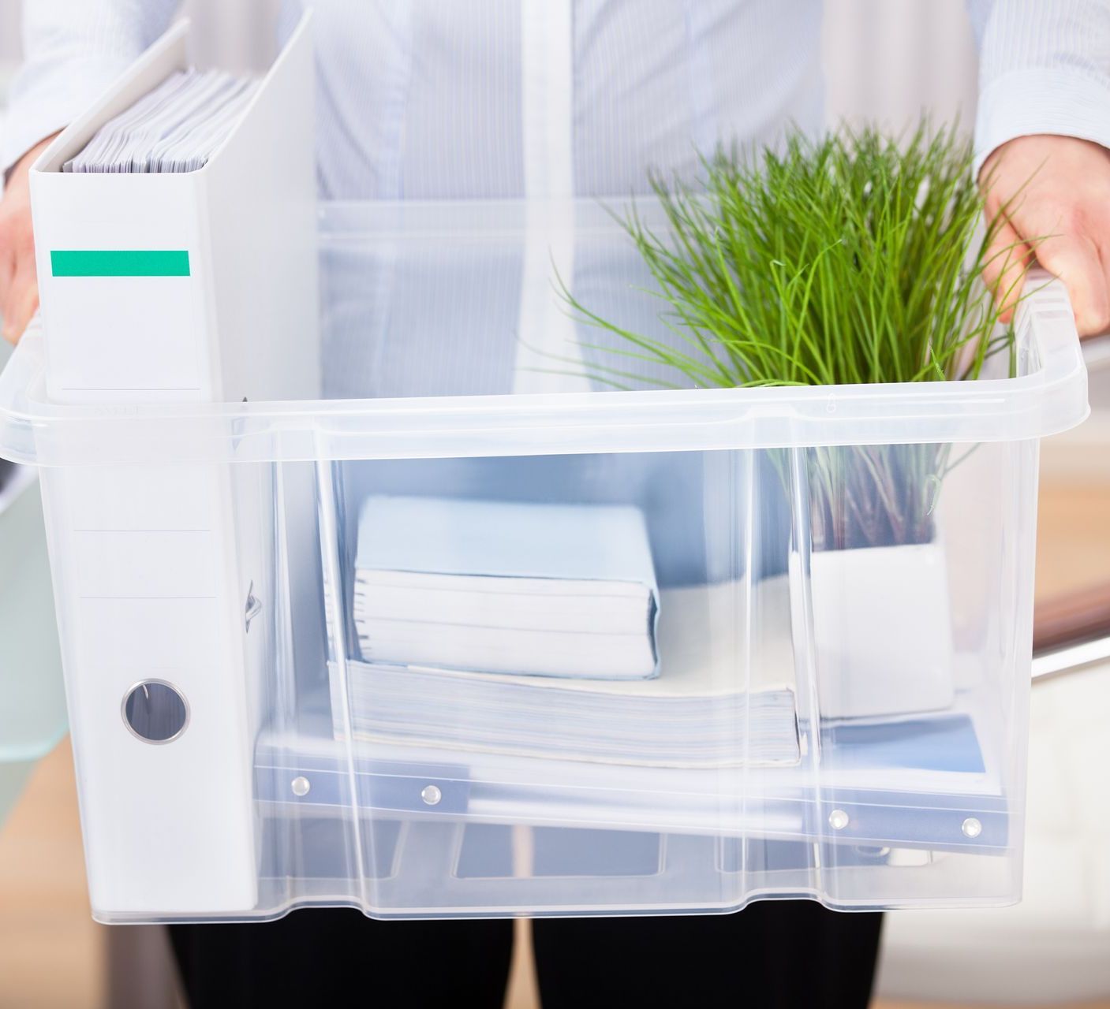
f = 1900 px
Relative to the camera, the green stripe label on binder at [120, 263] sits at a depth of 31.0 inches.
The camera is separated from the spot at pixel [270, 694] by 35.6 inches.
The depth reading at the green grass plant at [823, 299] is 37.1 inches.
